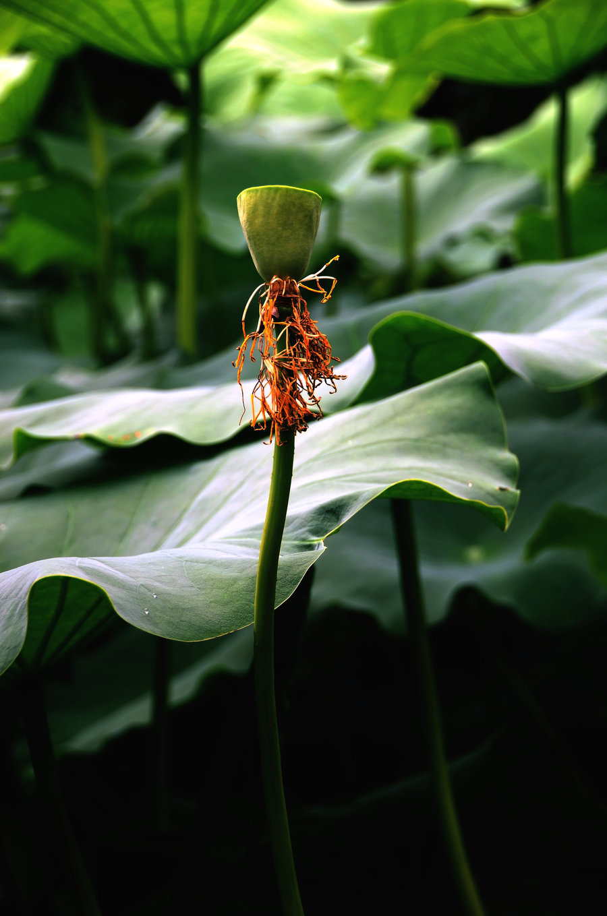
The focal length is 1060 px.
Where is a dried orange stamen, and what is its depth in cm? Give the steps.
Position in the image: (287, 356)
Opposite edges: (280, 443), (293, 280)
Size in pixels = sqrt((293 - 280)^2 + (443 - 280)^2) = 164 px
True size ≈ 8.3 cm
Distance = focal length * true size / size in pixels = 1060 * 8.3 / 164 = 53.6 cm
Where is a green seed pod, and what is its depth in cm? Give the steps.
Position in the image: (280, 228)
Opposite edges: (273, 184), (285, 278)
Size in pixels = sqrt((285 - 273)^2 + (278 - 184)^2) = 95 px
True size ≈ 4.7 cm
Distance = focal length * true size / size in pixels = 1060 * 4.7 / 95 = 52.4 cm
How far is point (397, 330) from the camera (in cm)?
73.4
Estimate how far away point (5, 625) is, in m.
0.568
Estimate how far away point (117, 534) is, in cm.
73.2
